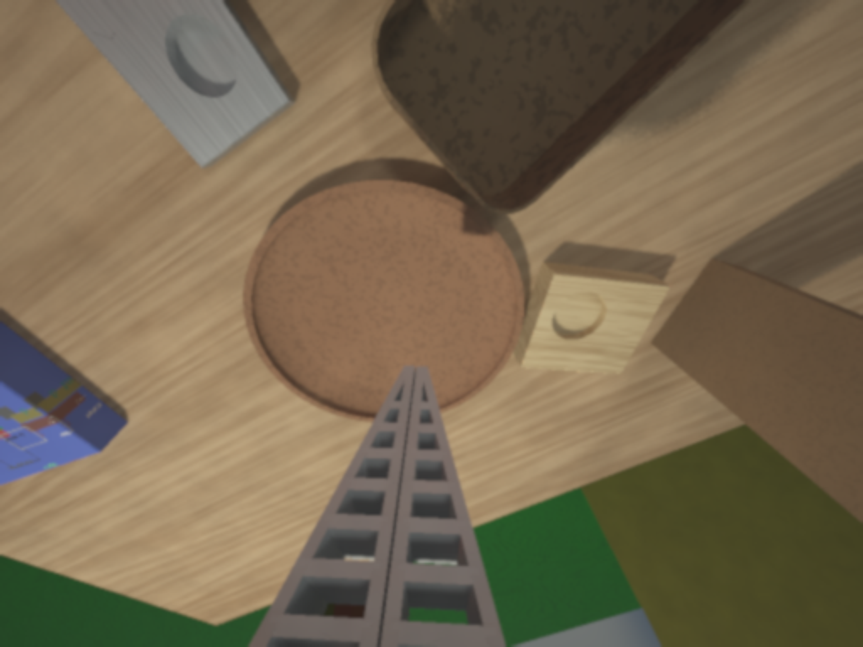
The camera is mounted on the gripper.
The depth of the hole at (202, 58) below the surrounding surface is 0.6 centimeters.
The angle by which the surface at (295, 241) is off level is 19 deg.
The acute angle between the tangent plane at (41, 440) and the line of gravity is 90 deg.
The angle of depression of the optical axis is 59 deg.
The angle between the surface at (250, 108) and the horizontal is 0 deg.
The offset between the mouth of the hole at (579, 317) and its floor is 0.5 centimeters.
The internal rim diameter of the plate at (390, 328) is 14.2 centimeters.
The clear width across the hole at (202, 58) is 2.3 centimeters.
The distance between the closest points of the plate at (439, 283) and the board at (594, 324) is 0.4 centimeters.
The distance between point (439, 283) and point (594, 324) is 9.3 centimeters.
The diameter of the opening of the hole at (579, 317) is 3.0 centimeters.
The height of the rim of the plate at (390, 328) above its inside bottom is 0.8 centimeters.
